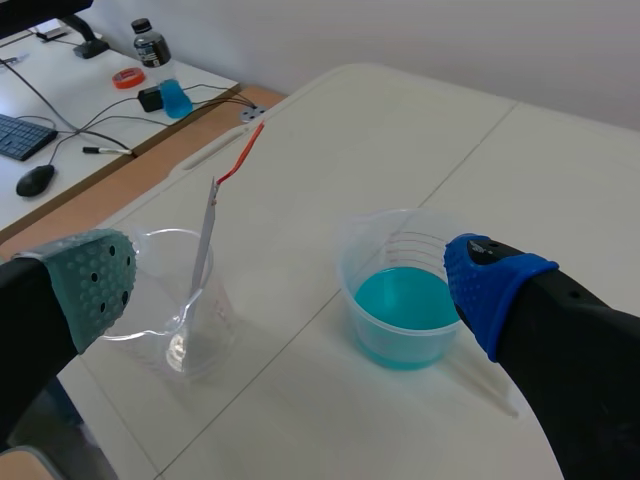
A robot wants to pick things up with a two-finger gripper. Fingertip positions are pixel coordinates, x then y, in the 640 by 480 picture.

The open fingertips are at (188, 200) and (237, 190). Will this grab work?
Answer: No

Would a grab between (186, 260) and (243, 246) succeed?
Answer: Yes

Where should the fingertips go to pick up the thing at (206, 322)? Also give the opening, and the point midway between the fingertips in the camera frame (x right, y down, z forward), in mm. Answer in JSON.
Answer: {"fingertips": [[165, 293], [239, 314]], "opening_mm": 59, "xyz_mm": [-84, 44, 262]}

